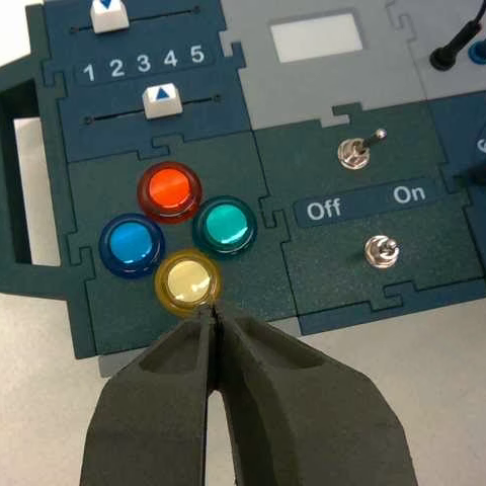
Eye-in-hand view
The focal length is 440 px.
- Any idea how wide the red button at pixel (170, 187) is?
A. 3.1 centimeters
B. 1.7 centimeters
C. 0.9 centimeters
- A
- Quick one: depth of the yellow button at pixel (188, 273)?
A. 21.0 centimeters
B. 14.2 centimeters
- A
